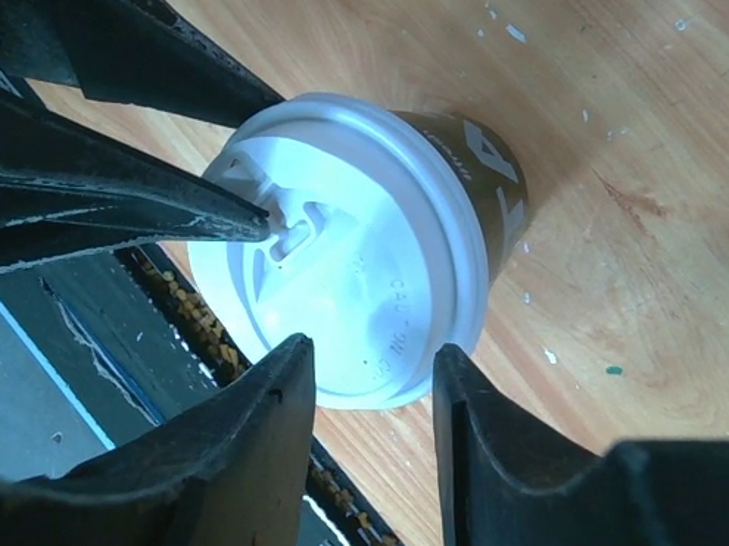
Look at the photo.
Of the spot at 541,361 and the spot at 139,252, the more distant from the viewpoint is the spot at 139,252.
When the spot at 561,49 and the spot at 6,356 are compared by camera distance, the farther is the spot at 6,356.
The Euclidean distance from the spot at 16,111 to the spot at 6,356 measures 40.5 centimetres.
